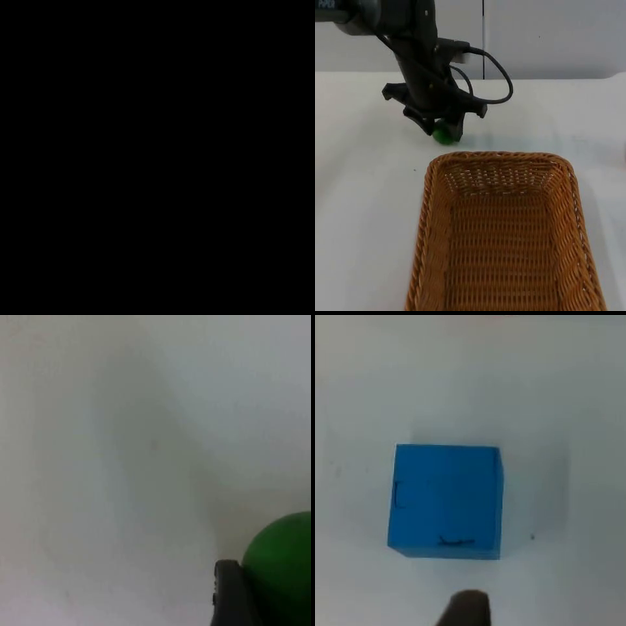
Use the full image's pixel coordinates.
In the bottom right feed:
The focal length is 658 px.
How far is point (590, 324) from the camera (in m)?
0.382
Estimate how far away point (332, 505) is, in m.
0.357
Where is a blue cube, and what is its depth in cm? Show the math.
Pixel: (446, 500)
Endpoints: (391, 499), (501, 503)
Size in the image = sqrt((501 - 391)^2 + (503 - 499)^2) = 110 px
Real size: about 5.1 cm
Distance = focal length * real size / size in the image = 658 * 5.1 / 110 = 30.5 cm
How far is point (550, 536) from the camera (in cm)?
34.9
